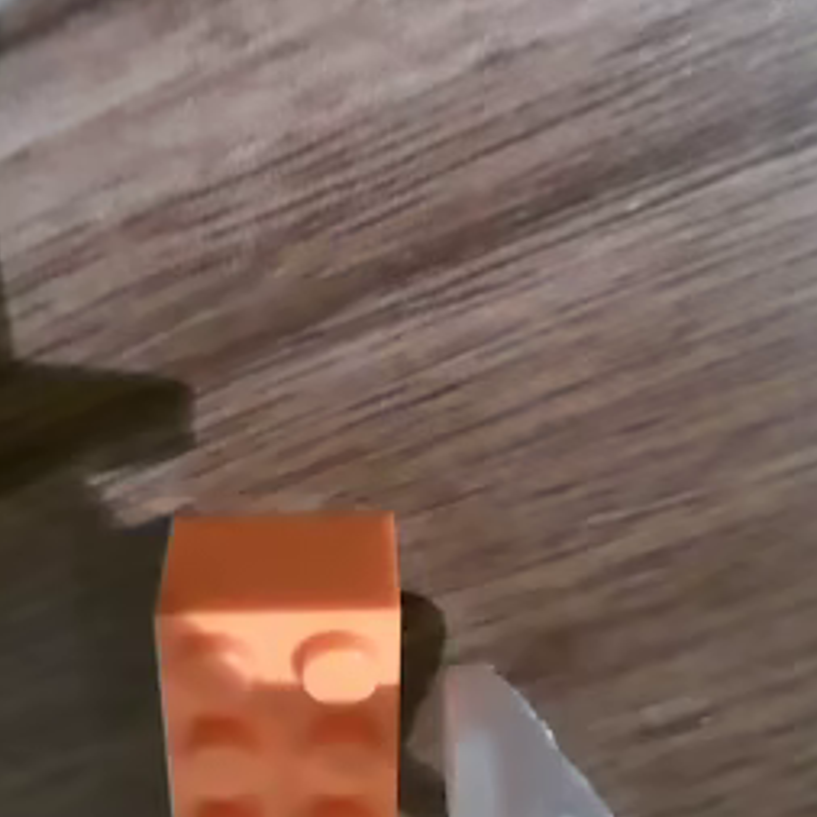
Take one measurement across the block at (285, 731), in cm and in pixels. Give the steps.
True size ≈ 1.9 cm
Edges: (166, 731), (395, 731)
Size in the image = 395 - 166 = 229 px
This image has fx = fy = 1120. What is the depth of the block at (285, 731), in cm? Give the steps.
Distance = focal length * true size / size in the image = 1120 * 1.9 / 229 = 9.3 cm
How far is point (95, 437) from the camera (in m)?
0.093
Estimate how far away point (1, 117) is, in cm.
8.2
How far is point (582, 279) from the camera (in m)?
0.087
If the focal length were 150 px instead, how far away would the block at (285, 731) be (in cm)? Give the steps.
Distance = focal length * true size / size in the image = 150 * 1.9 / 229 = 1.2 cm
